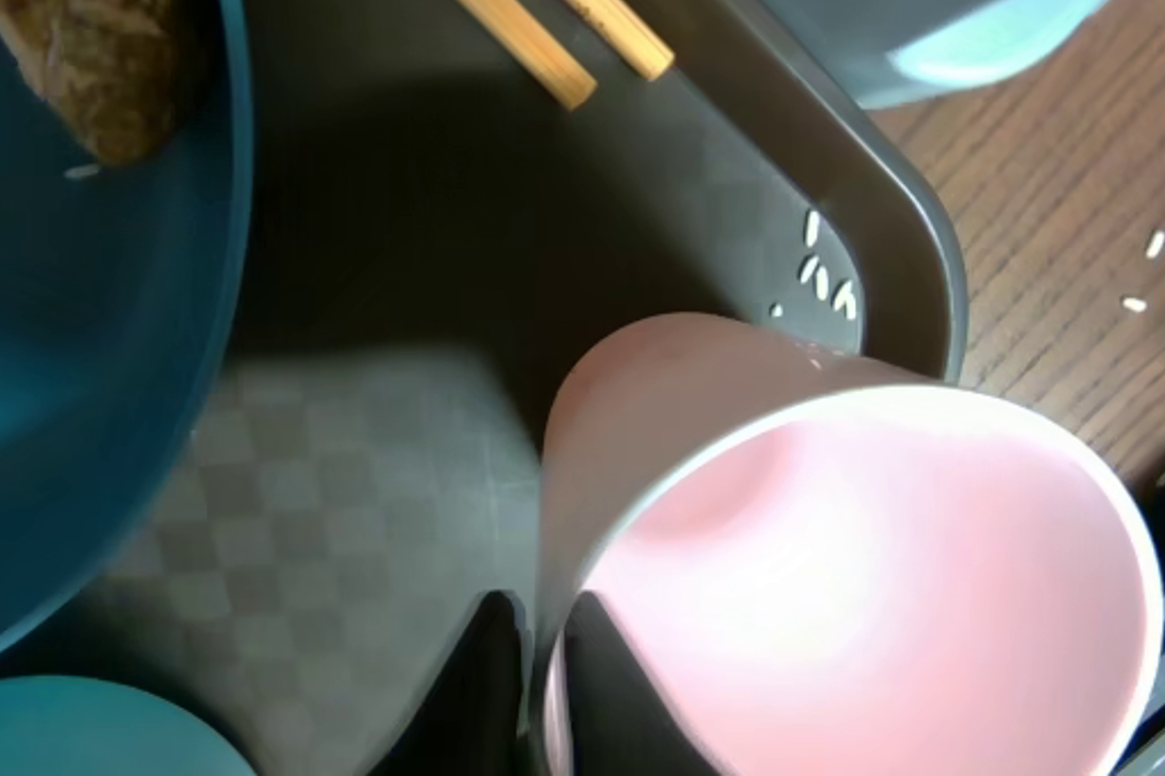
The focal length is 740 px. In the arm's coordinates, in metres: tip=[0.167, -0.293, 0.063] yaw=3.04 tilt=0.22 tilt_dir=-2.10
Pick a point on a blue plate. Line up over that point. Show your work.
Blue plate: pixel (17, 331)
Going straight down, the gripper lands at: (507, 441)
Gap right in the picture ≈ -0.097 m
Gap up in the picture ≈ 0.025 m
Picture right, in the arm's axes = (cos(yaw), sin(yaw)) = (cos(3.04), sin(3.04)) = (-0.995, 0.101)
Picture up, in the arm's axes = (-sin(yaw), cos(yaw)) = (-0.101, -0.995)
Move = gap right · picture right + gap up · picture up = -0.097 · (-0.995, 0.101) + 0.025 · (-0.101, -0.995) = (0.094, -0.035) m
Goal = tip + move = (0.167, -0.293) + (0.094, -0.035) = (0.261, -0.328) m
Length of the move = √(0.094² + (-0.035)²) = 0.100 m
Lined up before the move (within 0.02 m)? 0.100 ≥ 0.02, so no
